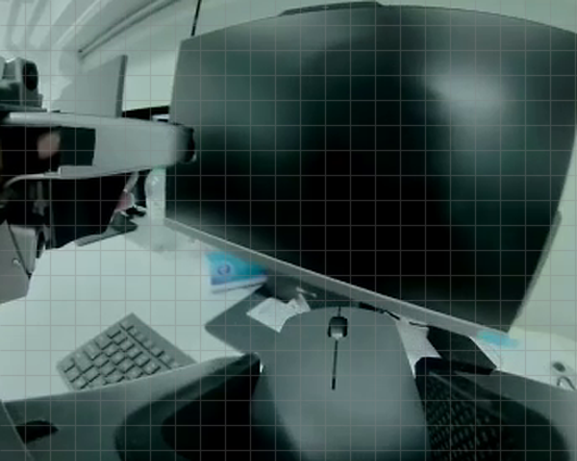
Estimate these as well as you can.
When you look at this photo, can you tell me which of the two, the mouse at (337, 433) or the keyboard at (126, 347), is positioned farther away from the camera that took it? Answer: The keyboard.
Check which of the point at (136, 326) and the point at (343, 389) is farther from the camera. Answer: The point at (136, 326).
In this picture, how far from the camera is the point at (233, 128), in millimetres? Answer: 317 millimeters.
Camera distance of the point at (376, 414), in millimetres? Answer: 64 millimeters.
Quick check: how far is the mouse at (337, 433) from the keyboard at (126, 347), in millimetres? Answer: 329 millimeters.
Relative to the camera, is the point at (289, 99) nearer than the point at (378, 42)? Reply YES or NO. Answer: NO.
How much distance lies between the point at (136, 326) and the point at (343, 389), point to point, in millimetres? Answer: 350 millimeters.
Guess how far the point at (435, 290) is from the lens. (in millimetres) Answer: 216 millimeters.
